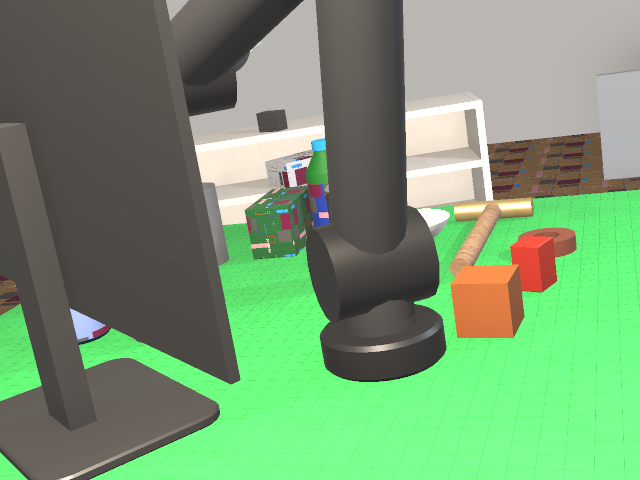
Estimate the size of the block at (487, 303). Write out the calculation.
Actual size ≈ 7.4 cm
Endpoints: (485, 265), (489, 337)
Apparent size = √((489 − 485)² + (337 − 265)²) = 72 px
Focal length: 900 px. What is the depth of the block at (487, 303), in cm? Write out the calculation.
Depth = focal length × actual size ÷ apparent size = 900 × 7.4 ÷ 72 = 92.5 cm
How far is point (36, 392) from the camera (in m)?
0.895
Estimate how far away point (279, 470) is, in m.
0.685
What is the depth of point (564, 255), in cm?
107.9
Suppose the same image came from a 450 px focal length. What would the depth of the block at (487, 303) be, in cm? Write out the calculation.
Depth = focal length × actual size ÷ apparent size = 450 × 7.4 ÷ 72 = 46.2 cm
